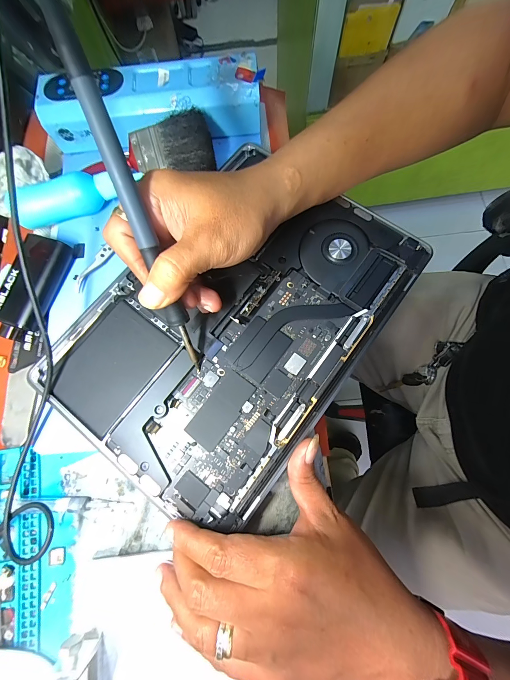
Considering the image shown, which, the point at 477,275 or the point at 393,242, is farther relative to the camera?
the point at 477,275

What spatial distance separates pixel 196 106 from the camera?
0.262 meters

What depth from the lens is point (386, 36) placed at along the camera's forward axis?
0.604 meters

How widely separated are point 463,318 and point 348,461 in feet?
1.624

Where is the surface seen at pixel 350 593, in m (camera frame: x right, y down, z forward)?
(0.056, 0.148, 0.164)

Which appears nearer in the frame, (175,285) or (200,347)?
(175,285)

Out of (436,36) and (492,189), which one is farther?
(492,189)

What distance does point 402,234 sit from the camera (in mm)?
249

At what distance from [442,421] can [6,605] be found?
1.650ft

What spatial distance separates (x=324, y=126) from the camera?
205 mm

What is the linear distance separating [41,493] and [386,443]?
0.537 meters

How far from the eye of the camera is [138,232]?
16.8 cm

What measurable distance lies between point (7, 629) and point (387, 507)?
449 millimetres

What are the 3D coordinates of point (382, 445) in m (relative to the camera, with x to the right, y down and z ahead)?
(0.248, 0.206, 0.545)

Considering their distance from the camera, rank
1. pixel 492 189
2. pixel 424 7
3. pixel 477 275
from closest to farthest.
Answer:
pixel 477 275 < pixel 424 7 < pixel 492 189

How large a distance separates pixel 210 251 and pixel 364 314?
135 millimetres

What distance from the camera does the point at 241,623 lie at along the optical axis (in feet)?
0.520

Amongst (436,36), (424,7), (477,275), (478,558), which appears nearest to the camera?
(436,36)

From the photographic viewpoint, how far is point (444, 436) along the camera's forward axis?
403mm

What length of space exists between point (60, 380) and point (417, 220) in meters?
1.321

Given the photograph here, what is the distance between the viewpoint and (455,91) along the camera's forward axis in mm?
220

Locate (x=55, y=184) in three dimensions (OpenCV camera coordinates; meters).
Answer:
(-0.179, -0.140, 0.252)

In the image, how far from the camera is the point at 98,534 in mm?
218
